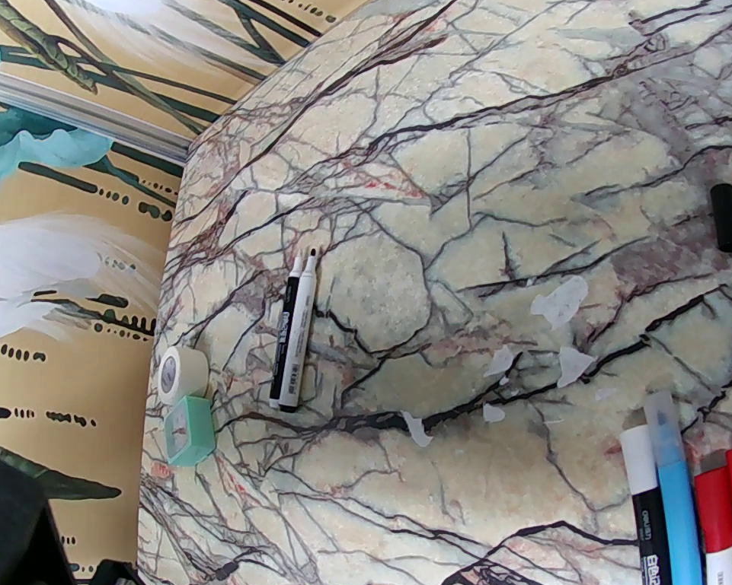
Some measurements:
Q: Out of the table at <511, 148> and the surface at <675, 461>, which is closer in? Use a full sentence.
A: In this photo, of the table at <511, 148> and the surface at <675, 461>, the one closer to the camera is the surface at <675, 461>.
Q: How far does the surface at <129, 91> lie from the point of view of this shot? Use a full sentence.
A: The surface at <129, 91> appears at a camera distance of 0.688 m.
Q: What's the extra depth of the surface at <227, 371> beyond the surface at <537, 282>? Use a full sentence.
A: Along the depth axis, the surface at <227, 371> lies beyond the surface at <537, 282> by 0.226 m.
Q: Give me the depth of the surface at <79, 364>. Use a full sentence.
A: The surface at <79, 364> lies at roughly 0.671 m from the camera.
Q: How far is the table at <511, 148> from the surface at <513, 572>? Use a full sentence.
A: The table at <511, 148> and the surface at <513, 572> sit about 0.258 m from each other.
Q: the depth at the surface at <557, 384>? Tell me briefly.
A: The surface at <557, 384> is at a depth of 0.257 m.
